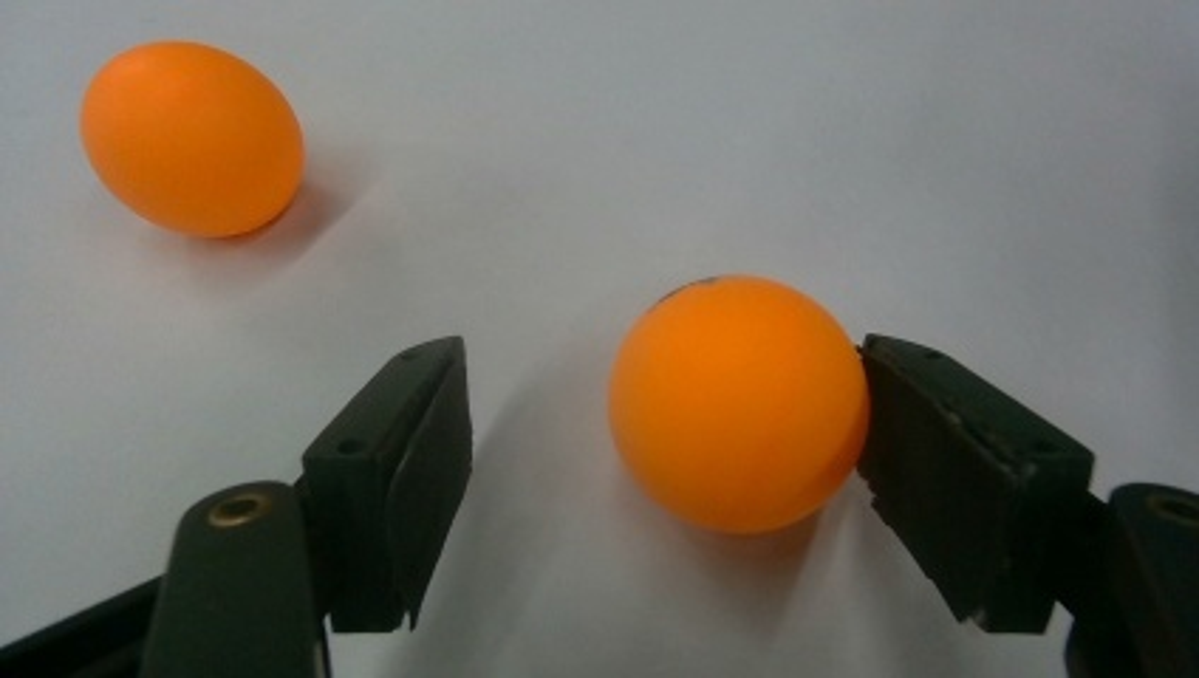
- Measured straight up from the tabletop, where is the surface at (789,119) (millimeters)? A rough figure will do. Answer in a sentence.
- It's 0mm up.
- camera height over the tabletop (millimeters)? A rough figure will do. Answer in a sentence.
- The camera is at 108mm.
